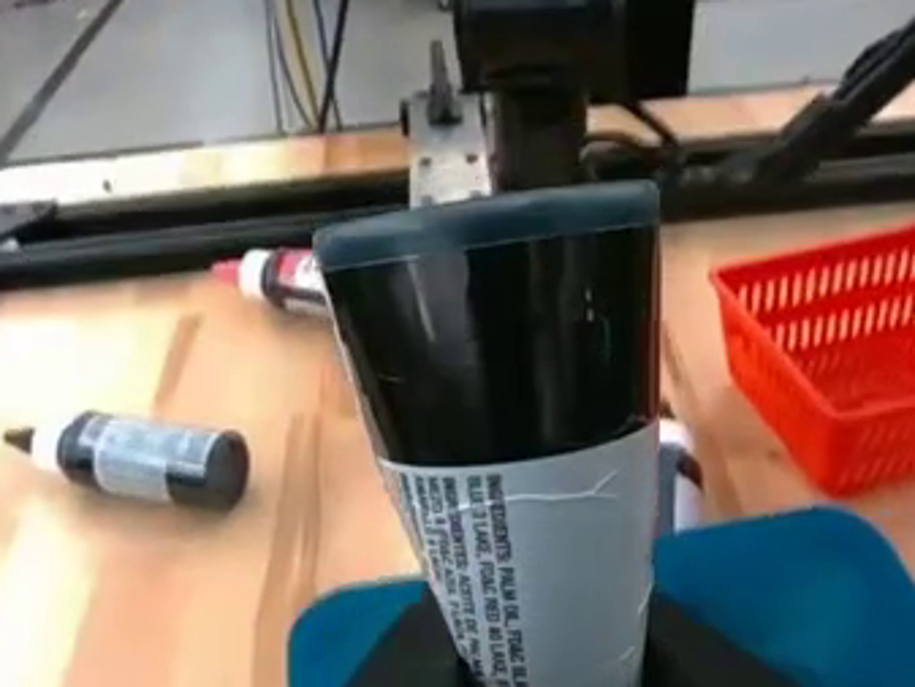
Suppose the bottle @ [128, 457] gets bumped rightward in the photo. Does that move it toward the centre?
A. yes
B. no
A

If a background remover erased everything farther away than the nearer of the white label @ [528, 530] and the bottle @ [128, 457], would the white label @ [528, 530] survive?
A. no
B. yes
B

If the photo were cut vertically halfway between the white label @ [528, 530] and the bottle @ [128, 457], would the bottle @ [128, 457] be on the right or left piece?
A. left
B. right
A

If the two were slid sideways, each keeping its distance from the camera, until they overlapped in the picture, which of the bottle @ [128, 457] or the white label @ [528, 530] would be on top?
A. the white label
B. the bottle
A

